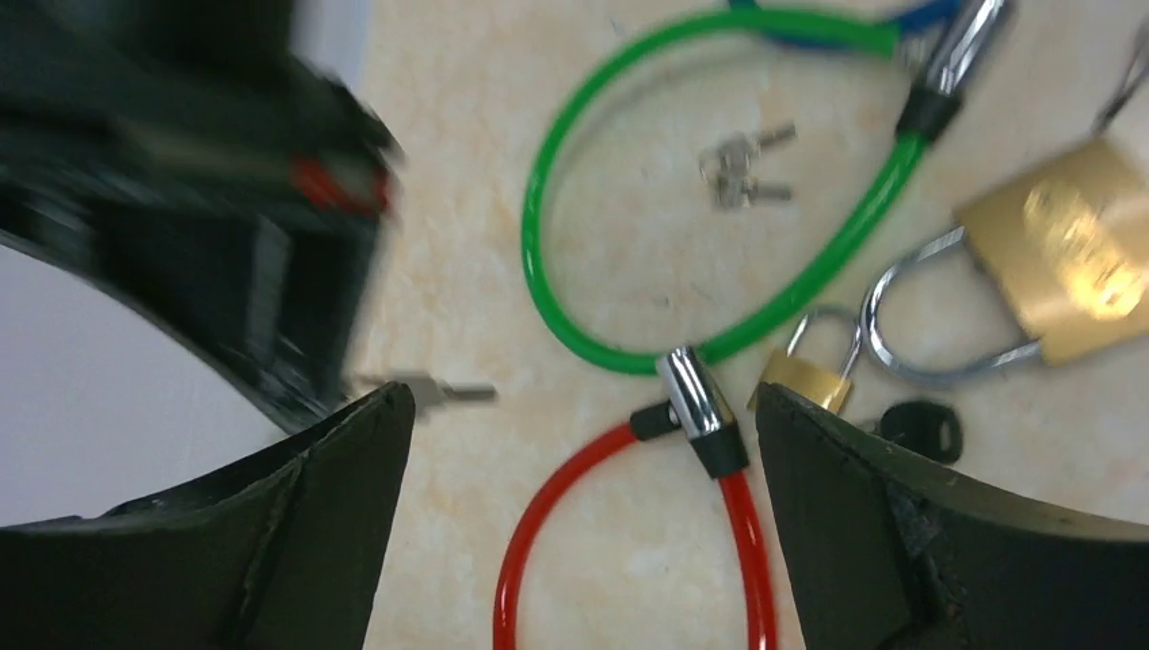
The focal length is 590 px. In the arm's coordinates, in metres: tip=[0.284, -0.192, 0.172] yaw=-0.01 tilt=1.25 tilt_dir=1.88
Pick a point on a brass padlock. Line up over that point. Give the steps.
Brass padlock: pixel (1054, 230)
Spot straight below the gripper: (816, 432)
Offset right in the picture ≈ 0.094 m
Offset up in the picture ≈ 0.063 m
Picture right, in the arm's axes = (cos(yaw), sin(yaw)) = (cos(-0.01), sin(-0.01)) = (1.000, -0.010)
Picture up, in the arm's axes = (-sin(yaw), cos(yaw)) = (0.010, 1.000)
Move = offset right · picture right + offset up · picture up = 0.094 · (1.000, -0.010) + 0.063 · (0.010, 1.000) = (0.095, 0.062) m
Goal = tip + move = (0.284, -0.192) + (0.095, 0.062) = (0.379, -0.130) m
Length of the move = √(0.095² + 0.062²) = 0.113 m
Lined up to begin with (within 0.02 m)? 0.113 ≥ 0.02, so no
